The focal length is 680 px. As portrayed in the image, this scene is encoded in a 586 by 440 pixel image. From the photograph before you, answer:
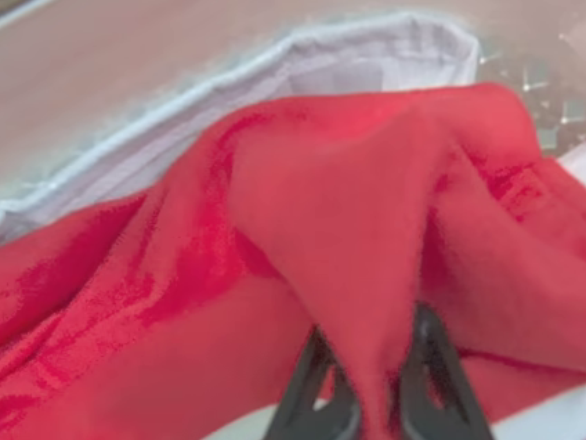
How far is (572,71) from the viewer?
0.537 ft

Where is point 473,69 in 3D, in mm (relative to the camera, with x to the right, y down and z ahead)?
(47, -39, 177)

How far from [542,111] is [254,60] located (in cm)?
7.6

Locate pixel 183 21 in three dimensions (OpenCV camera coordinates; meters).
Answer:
(-0.025, -0.046, 0.171)

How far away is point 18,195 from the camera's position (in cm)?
17.1

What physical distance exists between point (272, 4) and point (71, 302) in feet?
0.287

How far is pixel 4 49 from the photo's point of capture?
0.148 metres

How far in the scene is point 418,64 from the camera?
0.596 feet

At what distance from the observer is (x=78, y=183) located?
17.1 centimetres

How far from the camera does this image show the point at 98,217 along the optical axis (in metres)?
0.165

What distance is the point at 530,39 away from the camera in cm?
16.7

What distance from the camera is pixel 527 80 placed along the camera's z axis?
17.4cm

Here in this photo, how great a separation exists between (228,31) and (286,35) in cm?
1.5

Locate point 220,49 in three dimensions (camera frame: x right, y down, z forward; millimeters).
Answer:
(-18, -43, 182)

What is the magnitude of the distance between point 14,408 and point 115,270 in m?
0.038

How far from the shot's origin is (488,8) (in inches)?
6.65
